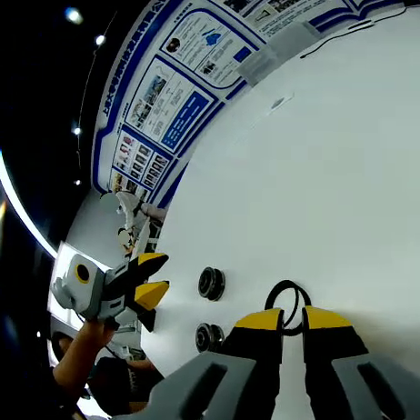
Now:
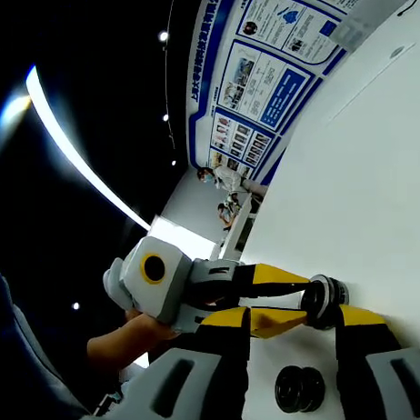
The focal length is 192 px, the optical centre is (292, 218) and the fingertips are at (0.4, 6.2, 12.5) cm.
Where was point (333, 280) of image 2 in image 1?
[216, 270]
